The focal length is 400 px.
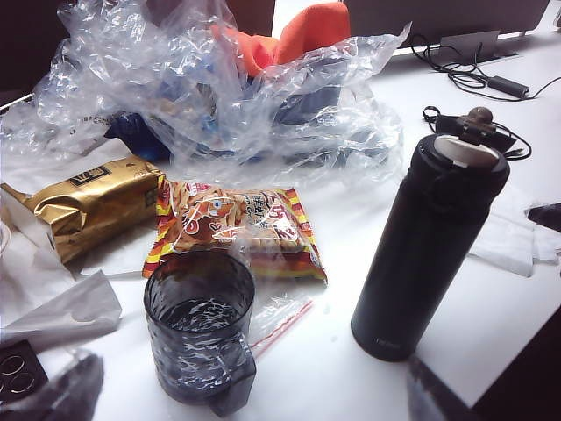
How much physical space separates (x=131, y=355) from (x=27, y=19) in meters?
0.483

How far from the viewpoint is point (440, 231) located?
10.40 inches

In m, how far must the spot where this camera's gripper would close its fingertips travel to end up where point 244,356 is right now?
0.178

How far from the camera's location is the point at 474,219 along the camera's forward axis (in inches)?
10.13

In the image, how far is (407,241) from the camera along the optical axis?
0.283 m

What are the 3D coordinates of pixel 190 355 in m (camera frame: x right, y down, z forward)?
(-0.065, 0.097, 0.268)

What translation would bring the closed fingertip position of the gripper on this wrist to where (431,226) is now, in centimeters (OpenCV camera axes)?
(10.5, -2.8, 17.0)

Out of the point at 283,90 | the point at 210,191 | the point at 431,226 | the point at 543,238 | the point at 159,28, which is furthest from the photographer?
the point at 543,238

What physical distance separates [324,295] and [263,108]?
0.780 feet

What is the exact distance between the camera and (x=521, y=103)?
0.974 metres

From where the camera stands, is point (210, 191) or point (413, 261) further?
point (210, 191)

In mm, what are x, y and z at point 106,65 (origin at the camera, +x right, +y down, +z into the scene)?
(-189, -152, 417)

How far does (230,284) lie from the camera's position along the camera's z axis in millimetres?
323

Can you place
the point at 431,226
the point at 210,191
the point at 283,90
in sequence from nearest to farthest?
the point at 431,226, the point at 210,191, the point at 283,90

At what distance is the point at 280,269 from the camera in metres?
0.403

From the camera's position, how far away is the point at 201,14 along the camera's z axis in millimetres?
453

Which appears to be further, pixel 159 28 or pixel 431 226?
pixel 159 28

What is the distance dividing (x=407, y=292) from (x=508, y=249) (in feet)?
0.913

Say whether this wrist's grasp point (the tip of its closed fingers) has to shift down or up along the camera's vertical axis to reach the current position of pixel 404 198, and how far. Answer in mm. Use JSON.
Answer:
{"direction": "up", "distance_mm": 47}

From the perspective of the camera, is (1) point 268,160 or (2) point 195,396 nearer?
(2) point 195,396

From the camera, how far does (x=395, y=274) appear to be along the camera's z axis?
0.998ft

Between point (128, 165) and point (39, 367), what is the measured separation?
0.219 meters

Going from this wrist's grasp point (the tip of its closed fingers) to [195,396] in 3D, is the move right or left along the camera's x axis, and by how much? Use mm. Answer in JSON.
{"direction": "left", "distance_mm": 61}

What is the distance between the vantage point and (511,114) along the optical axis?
2.965ft

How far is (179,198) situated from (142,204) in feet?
0.228

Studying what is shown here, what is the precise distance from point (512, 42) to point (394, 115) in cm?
126.7

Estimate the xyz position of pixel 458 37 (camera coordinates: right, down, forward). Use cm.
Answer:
(52.9, -54.0, 123.9)
